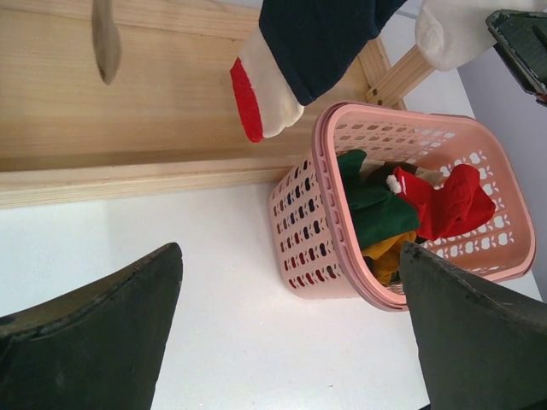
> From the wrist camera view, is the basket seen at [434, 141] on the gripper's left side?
Nope
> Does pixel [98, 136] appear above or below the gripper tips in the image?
Above
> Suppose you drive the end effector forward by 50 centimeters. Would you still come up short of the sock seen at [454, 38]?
Nope
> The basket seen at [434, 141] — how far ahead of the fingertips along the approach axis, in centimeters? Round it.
Approx. 29 centimeters
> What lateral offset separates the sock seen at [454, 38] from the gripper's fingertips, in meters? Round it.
Right by 0.16 meters
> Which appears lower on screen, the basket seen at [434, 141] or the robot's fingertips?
The robot's fingertips
